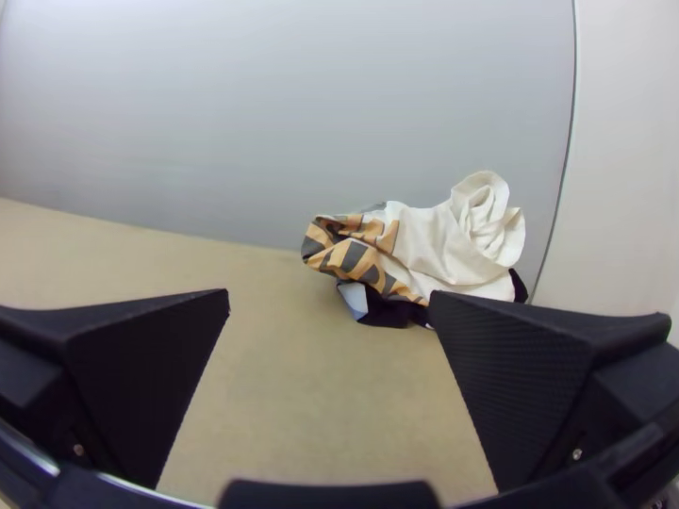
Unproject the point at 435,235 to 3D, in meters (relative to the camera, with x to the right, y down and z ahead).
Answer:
(0.115, -0.022, 0.378)

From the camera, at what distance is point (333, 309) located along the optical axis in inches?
15.89

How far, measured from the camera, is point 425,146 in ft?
2.046

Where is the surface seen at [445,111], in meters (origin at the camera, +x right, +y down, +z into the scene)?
(0.222, -0.290, 0.597)

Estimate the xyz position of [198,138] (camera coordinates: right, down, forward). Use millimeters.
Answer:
(-301, -242, 610)

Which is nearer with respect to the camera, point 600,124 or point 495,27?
point 495,27

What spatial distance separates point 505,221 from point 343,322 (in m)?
0.239

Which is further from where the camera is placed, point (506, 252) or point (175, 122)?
point (175, 122)

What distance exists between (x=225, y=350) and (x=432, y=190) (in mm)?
525

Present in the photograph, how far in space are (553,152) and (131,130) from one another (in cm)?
99.9

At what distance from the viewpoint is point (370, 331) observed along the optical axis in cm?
36.8

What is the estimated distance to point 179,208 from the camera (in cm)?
66.1

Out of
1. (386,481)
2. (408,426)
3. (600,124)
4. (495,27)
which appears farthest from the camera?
(600,124)

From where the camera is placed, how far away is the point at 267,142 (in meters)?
0.618

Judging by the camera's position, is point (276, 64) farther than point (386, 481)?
Yes

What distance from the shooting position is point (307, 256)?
371 mm

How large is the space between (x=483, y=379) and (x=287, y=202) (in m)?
0.619

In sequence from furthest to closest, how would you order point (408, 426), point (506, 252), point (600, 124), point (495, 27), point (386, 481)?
1. point (600, 124)
2. point (495, 27)
3. point (506, 252)
4. point (408, 426)
5. point (386, 481)

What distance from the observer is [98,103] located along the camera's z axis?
56.7 centimetres

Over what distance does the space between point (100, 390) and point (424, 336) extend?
1.187 feet

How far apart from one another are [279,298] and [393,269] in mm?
148

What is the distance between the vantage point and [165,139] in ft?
1.995

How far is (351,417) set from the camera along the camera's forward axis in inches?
9.52
